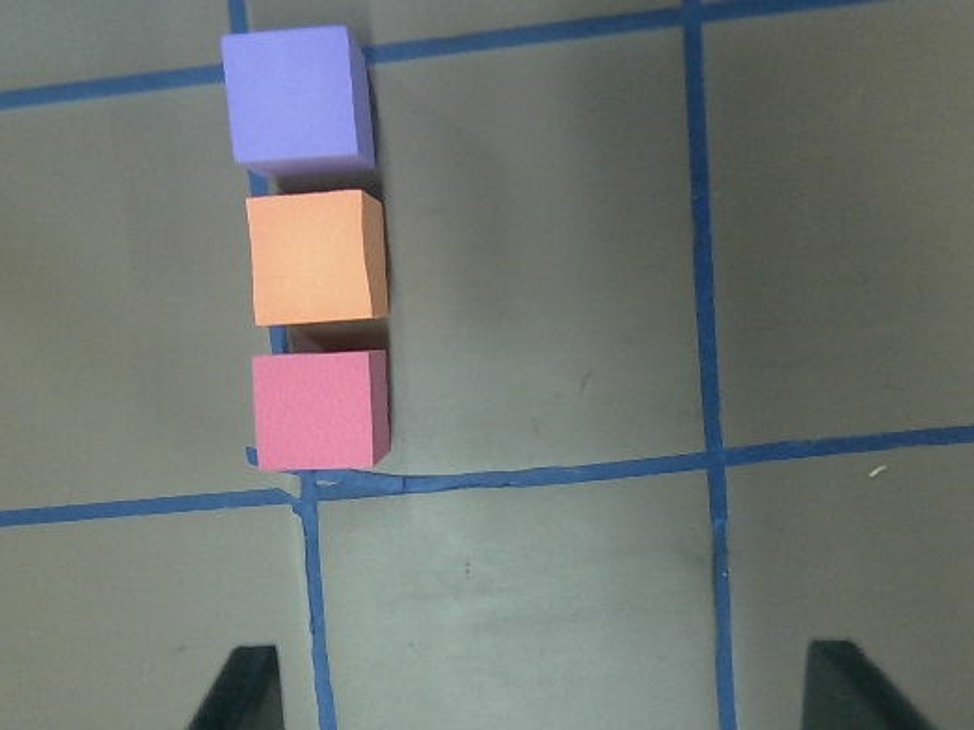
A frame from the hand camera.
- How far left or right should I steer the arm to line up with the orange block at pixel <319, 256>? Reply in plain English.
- To be in line with the orange block at pixel <319, 256>, the fingertips should slide 3.9 inches left.
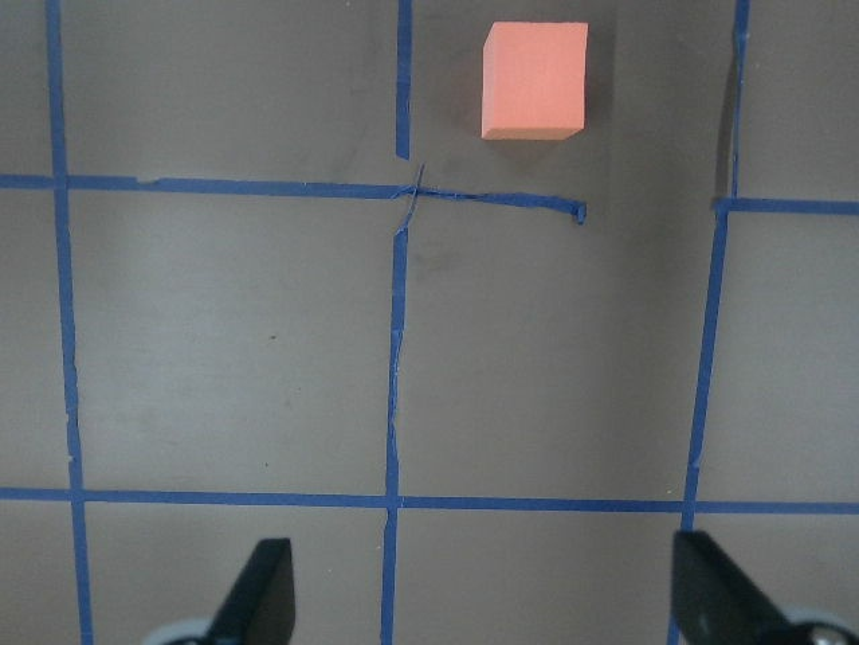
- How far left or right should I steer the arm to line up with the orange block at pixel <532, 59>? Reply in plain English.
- To be in line with the orange block at pixel <532, 59>, the fingertips should slide 1.9 inches right.
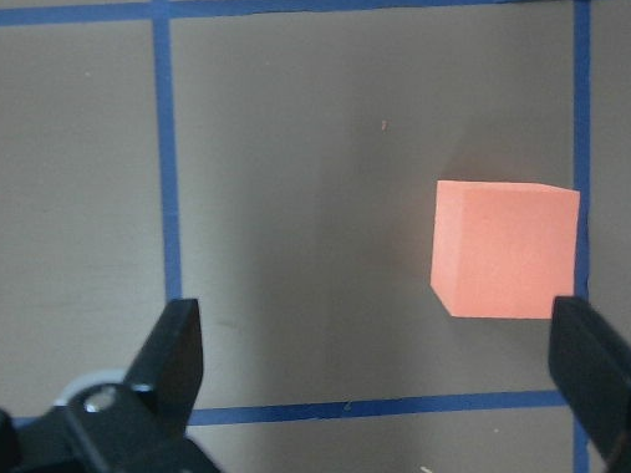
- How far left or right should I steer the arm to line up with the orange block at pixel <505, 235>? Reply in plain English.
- To be in line with the orange block at pixel <505, 235>, the fingertips should slide 2.8 inches right.
